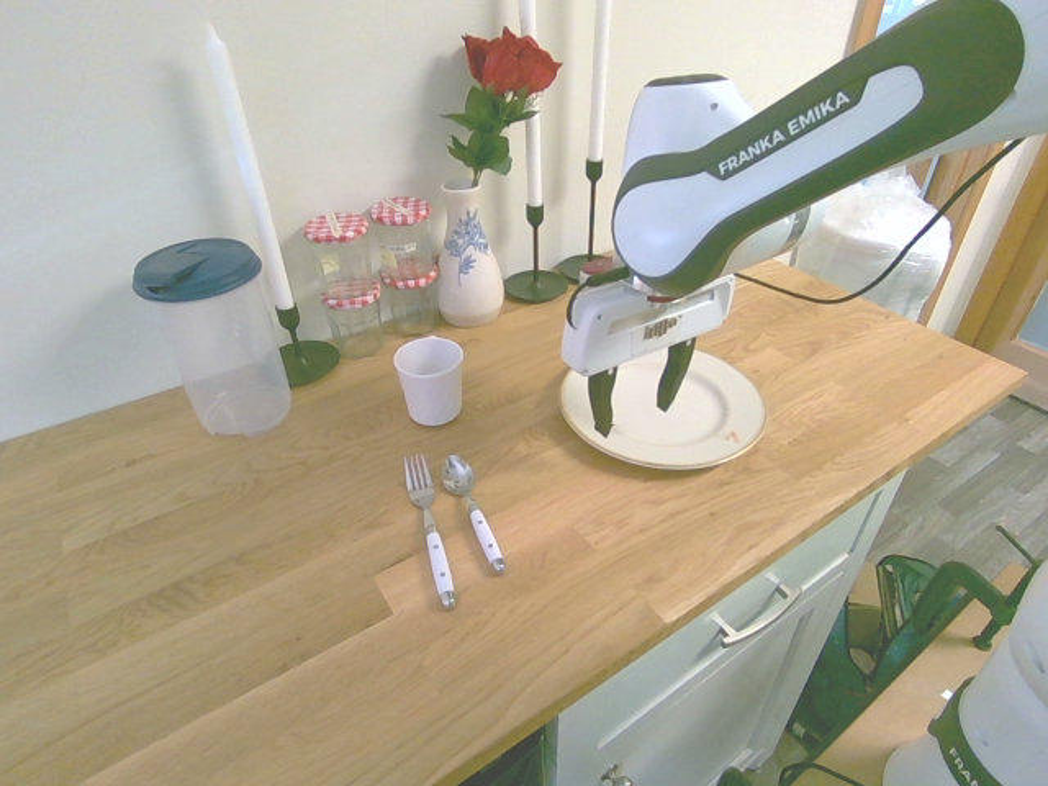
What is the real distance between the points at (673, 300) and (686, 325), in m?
0.059
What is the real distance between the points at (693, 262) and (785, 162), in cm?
8.5
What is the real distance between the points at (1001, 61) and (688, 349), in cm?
41.4
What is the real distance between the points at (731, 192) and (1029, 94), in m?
0.145
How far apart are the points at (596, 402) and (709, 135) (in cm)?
28.2
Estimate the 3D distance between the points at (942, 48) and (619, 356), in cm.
36.2
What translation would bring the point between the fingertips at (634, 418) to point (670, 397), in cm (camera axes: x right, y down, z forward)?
4.0, -2.4, -0.2
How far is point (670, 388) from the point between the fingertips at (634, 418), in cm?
5.1
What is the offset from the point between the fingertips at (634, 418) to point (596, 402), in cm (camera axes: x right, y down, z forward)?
-4.7, -1.9, -4.4
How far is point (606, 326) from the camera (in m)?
0.599
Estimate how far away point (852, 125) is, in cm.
33.9
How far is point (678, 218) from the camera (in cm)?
42.2
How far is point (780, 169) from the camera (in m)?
0.372
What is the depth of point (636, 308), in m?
0.605
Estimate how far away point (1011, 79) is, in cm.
29.8
